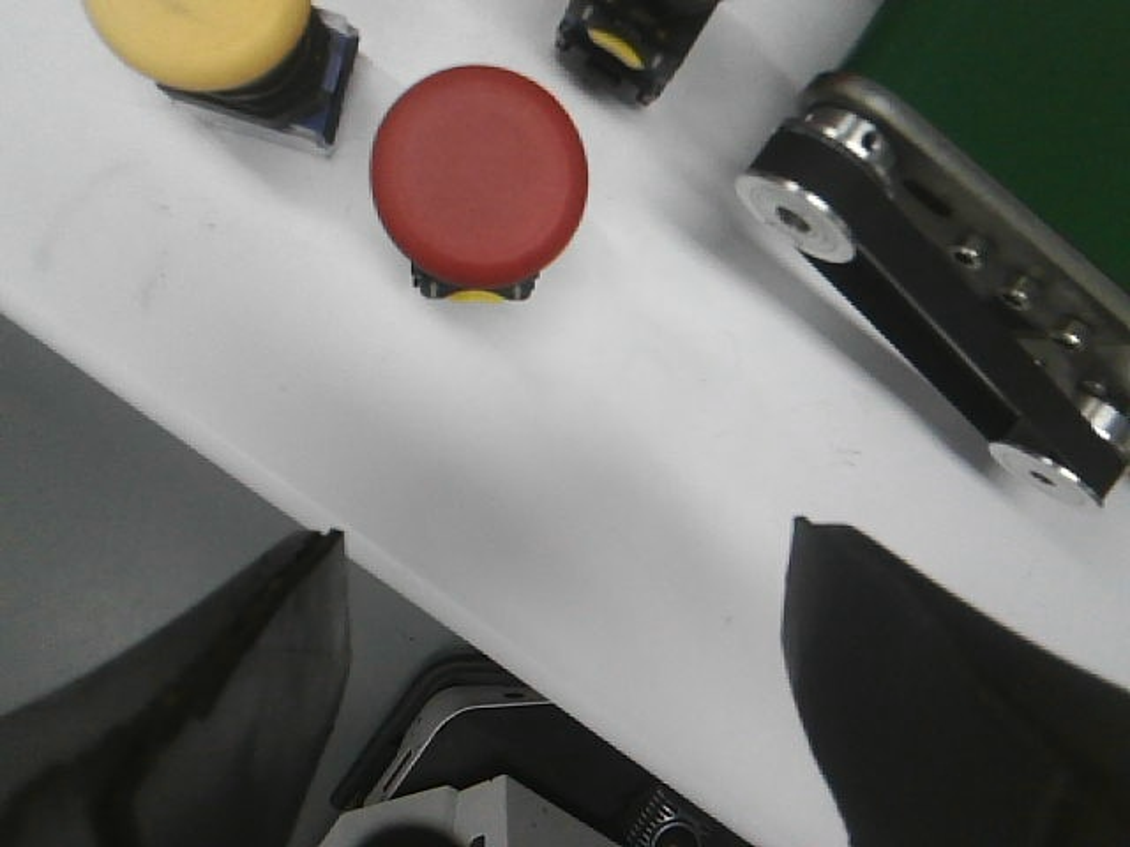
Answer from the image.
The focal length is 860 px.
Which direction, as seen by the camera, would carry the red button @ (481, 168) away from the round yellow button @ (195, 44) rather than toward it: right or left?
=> right
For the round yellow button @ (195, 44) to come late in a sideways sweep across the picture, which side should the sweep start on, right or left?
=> right
